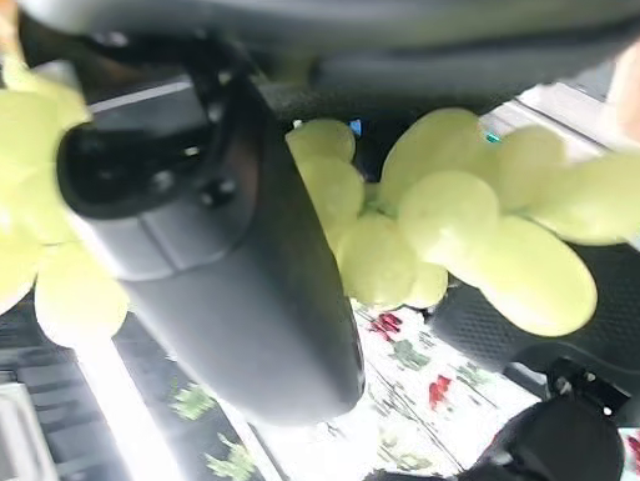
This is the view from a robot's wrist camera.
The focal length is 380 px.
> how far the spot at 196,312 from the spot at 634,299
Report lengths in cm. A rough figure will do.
20 centimetres
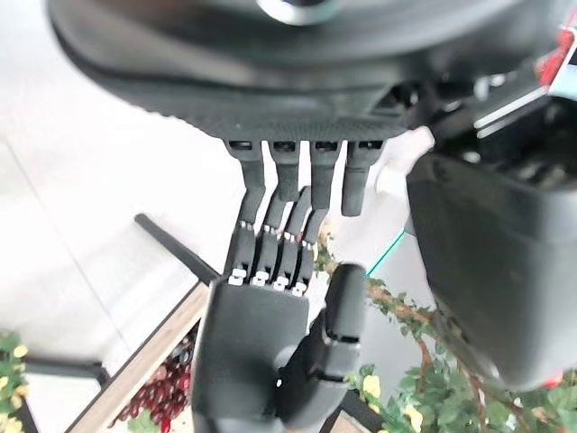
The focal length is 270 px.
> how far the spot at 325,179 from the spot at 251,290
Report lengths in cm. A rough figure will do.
10 centimetres
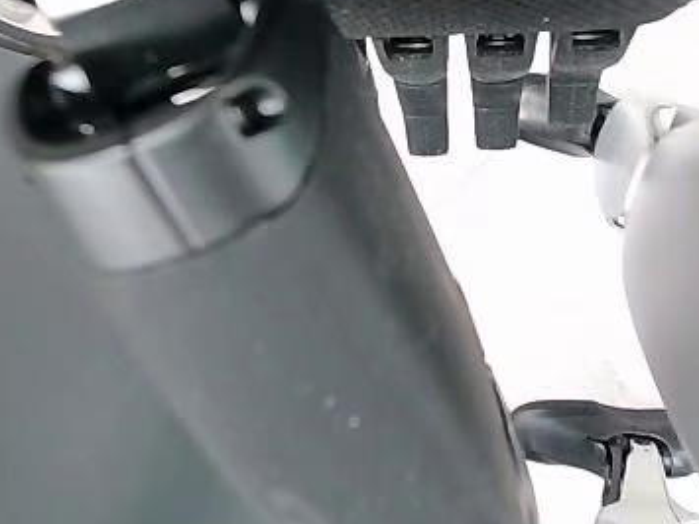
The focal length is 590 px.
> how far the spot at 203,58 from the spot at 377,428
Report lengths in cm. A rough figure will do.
5 centimetres
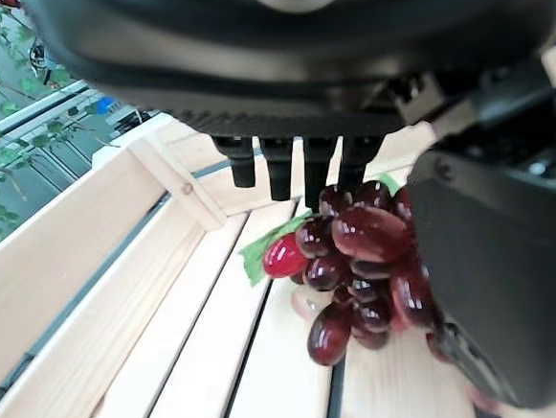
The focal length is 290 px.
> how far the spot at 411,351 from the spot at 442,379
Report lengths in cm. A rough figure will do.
2 centimetres
